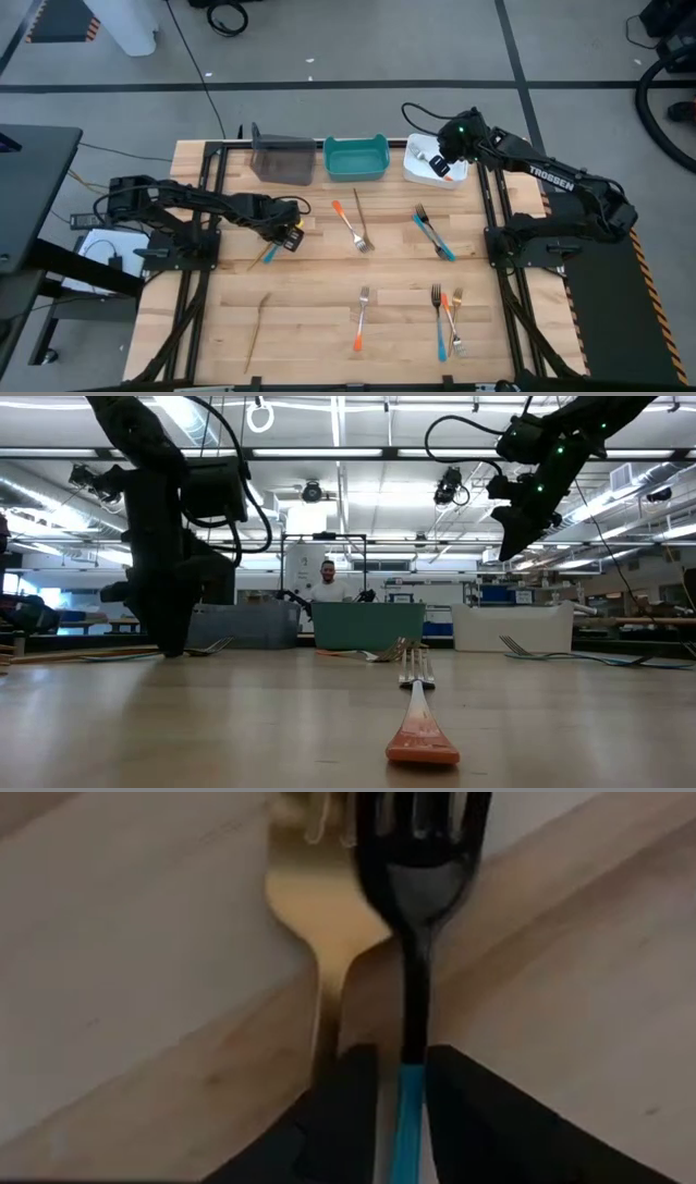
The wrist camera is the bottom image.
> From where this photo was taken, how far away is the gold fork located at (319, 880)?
Around 94 mm.
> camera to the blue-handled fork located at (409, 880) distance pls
94 mm from the camera.
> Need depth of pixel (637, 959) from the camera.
Its depth is about 109 mm.
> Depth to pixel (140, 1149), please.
Estimated at 105 mm.
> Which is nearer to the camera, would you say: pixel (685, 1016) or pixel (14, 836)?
Pixel (14, 836) is the nearer one.
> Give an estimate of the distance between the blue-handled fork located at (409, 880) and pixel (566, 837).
Best guess: 31 mm.
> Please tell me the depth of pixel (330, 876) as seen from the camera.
94 mm from the camera.
